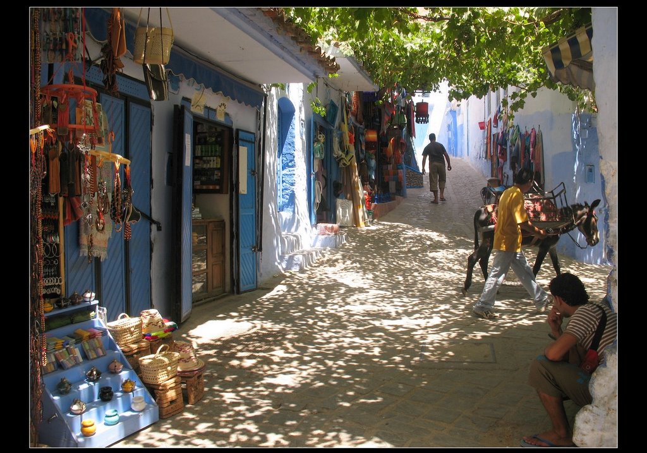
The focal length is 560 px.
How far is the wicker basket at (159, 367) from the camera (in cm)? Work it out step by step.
Edges: (140, 378), (179, 354)
Actual size ≈ 33.0 cm
Size in the image = √((179 - 140)² + (378 - 354)²) = 46 px
Depth = focal length · actual size / size in the image = 560 · 33.0 / 46 = 401.7 cm
